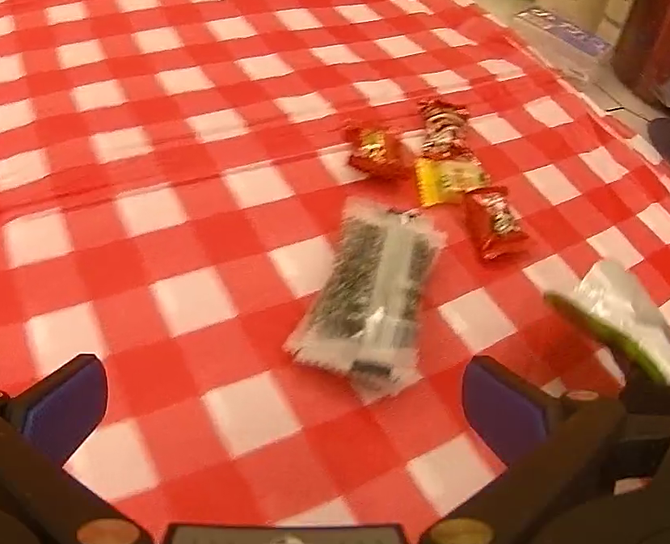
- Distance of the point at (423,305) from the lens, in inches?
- I'd say 10.5 inches.
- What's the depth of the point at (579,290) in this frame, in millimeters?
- Close to 237 millimeters.
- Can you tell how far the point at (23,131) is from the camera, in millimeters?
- Estimated at 293 millimeters.
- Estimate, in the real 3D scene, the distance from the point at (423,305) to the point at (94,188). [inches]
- Just about 6.5 inches.
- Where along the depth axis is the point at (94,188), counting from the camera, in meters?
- The camera is 0.275 meters from the point at (94,188).
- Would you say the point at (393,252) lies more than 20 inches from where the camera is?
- No.
